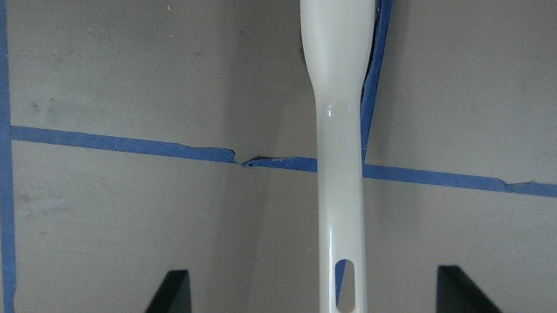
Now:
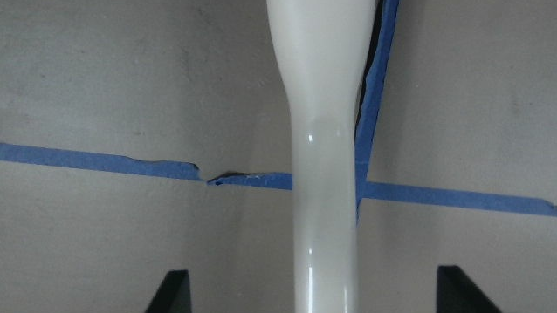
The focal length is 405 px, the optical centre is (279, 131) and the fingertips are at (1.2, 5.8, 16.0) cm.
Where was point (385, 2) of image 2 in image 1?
[378, 28]
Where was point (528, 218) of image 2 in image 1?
[488, 194]
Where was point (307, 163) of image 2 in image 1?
[328, 141]
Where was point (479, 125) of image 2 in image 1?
[448, 120]
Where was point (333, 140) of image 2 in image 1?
[346, 121]
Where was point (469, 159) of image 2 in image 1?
[441, 146]
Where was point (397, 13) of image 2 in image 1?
[386, 36]
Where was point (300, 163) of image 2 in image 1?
[322, 141]
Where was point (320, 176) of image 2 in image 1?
[338, 151]
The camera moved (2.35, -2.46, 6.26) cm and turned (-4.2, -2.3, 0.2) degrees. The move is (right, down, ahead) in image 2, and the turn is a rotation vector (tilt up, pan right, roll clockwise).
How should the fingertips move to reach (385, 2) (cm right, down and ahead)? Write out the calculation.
Same point in image 1: (378, 28)
Lens distortion: small
Without the rotation = (378, 28) rotated by (4.2, 2.3, -0.2) degrees = (397, -6)
Parallax in x = 397 − 385 = 12 px
Pixels from centre = 397 − 279 = 118 px
Depth = (focal length × move right − pixels from centre × move ahead) ÷ parallax = (405 × 2.35 − 118 × 6.26) ÷ 12 = (951.75 − 738.68) ÷ 12 = 213.07 ÷ 12 = 17.8 cm
Right of the camera = (x − centre x) × depth ÷ focal length = (385 − 279) × 17.8 ÷ 405 = 4.7 cm
Down from the camera = (y − centre y) × depth ÷ focal length = (2 − 131) × 17.8 ÷ 405 = -5.7 cm
Offset = (right, down, depth) − fingertips = (4.7, -5.7, 17.8) − (1.2, 5.8, 16.0) = (3.5, -11.5, 1.8) cm
If I closed now, would that point be between the fingertips? no
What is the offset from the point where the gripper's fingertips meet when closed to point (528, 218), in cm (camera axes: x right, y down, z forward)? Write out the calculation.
Same point in image 1: (488, 194)
Lens distortion: small
Without the rotation = (488, 194) rotated by (4.2, 2.3, -0.2) degrees = (507, 164)
Parallax in y = 164 − 218 = -54 px
Pixels from centre = 164 − 131 = 33 px
Depth = (focal length × move down − pixels from centre × move ahead) ÷ parallax = (405 × (-2.46) − 33 × 6.26) ÷ (-54) = (-996.3 − 206.58) ÷ (-54) = -1202.88 ÷ (-54) = 22.3 cm
Right of the camera = (x − centre x) × depth ÷ focal length = (528 − 279) × 22.3 ÷ 405 = 13.7 cm
Down from the camera = (y − centre y) × depth ÷ focal length = (218 − 131) × 22.3 ÷ 405 = 4.8 cm
Offset = (right, down, depth) − fingertips = (13.7, 4.8, 22.3) − (1.2, 5.8, 16.0) = (12.5, -1.0, 6.3) cm
If I closed now, would that point be between the fingertips? no
